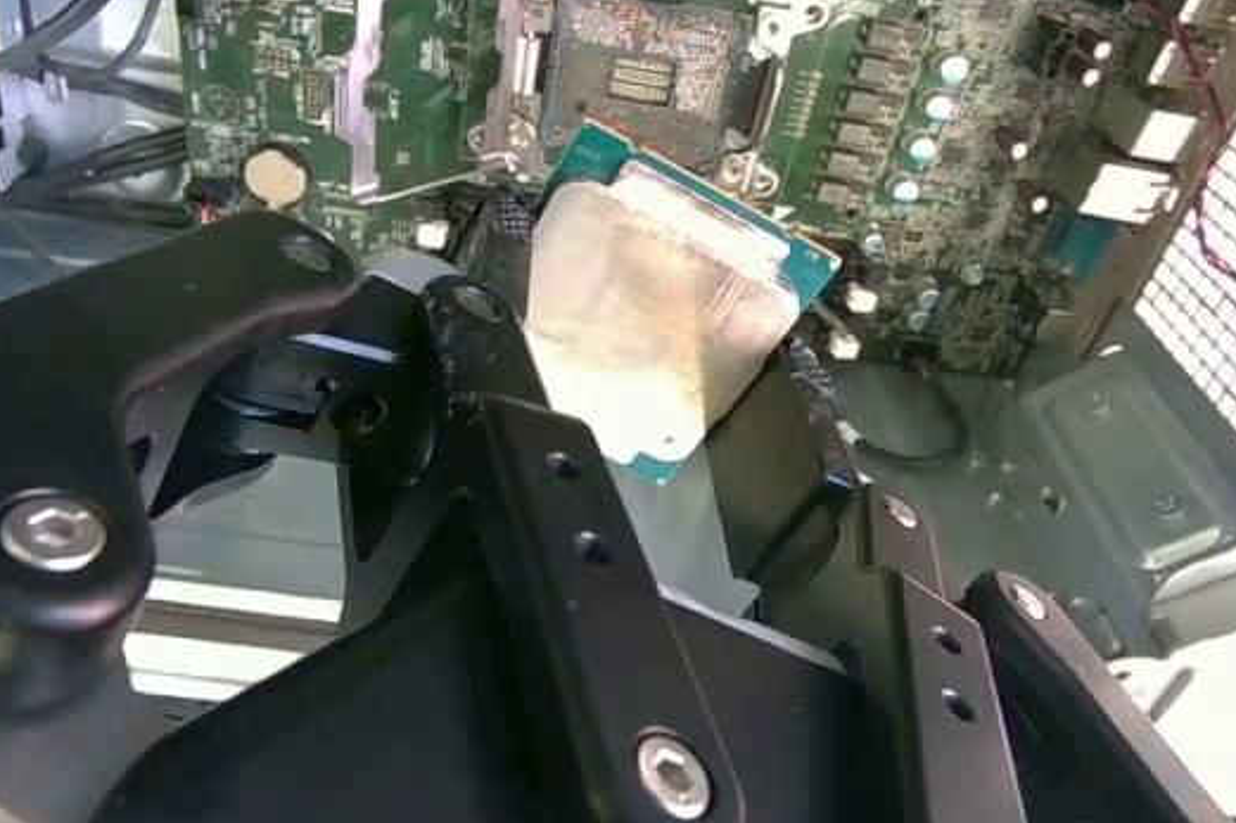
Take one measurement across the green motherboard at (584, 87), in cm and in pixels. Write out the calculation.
Actual span ≈ 29.9 cm
Edge pixels: (188, 87), (1170, 87)
Span in the image = 1170 - 188 = 982 px
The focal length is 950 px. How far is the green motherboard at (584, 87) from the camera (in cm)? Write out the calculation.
Depth = focal length · actual span / span in the image = 950 · 29.9 / 982 = 28.9 cm
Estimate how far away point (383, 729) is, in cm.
6.3
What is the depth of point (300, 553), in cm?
22.8
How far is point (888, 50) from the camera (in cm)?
28.5
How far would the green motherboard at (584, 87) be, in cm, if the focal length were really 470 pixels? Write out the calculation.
Depth = focal length · actual span / span in the image = 470 · 29.9 / 982 = 14.3 cm
